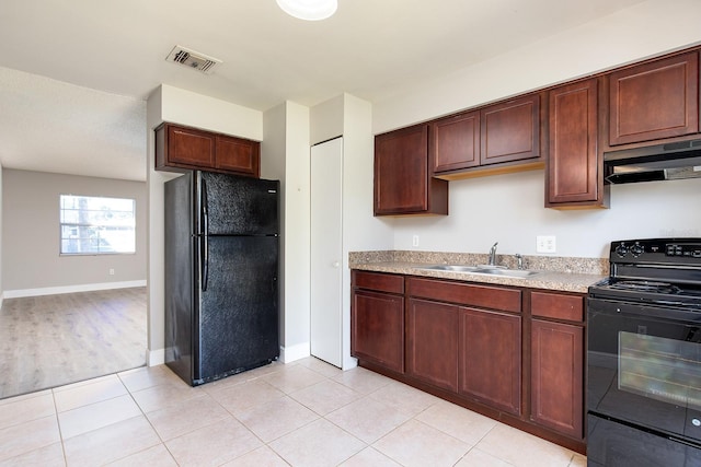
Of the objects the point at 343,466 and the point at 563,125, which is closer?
the point at 343,466

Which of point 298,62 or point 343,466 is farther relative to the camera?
point 298,62

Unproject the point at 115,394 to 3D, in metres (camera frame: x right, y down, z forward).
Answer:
(-1.73, 1.18, 2.57)

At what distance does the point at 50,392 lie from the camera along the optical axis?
2.61 meters

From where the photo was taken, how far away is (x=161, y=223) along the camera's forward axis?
10.4 feet

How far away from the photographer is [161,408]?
2348mm

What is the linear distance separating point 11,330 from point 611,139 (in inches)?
251

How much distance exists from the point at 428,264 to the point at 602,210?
132cm

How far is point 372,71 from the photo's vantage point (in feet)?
8.57

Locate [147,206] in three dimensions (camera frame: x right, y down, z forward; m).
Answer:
(-1.84, -0.25, 3.17)

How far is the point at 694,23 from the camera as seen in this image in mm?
1670

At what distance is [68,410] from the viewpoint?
7.64ft

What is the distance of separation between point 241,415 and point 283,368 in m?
0.81

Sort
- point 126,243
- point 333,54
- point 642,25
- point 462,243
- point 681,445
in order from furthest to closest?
point 126,243, point 462,243, point 333,54, point 642,25, point 681,445

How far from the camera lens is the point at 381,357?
2.81 m

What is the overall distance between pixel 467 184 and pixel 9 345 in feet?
16.4

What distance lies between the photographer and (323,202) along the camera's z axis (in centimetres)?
320

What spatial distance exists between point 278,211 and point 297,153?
1.88ft

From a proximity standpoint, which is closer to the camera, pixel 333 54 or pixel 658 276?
pixel 658 276

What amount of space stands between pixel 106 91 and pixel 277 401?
9.56 feet

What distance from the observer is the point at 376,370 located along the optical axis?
2.94 m

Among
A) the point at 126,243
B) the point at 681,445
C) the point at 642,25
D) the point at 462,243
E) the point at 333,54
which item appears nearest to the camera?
the point at 681,445

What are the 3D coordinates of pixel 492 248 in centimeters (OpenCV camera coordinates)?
(107, 12, 263)
